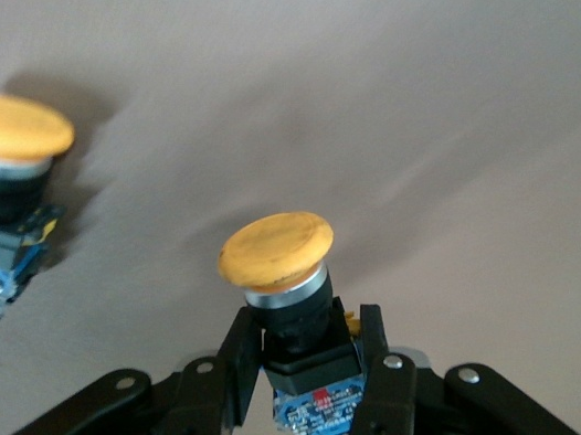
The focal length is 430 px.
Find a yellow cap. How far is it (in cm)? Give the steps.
Position in the image: (276, 252)
Edge pixels: (225, 278), (330, 226)
Size in pixels = √((330 - 225)² + (278 - 226)²) = 117 px
True size ≈ 3.7 cm
Depth = focal length × true size / size in pixels = 430 × 3.7 / 117 = 13.6 cm
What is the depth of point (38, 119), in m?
0.15
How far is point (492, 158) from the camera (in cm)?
21.9
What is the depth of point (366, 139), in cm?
20.2
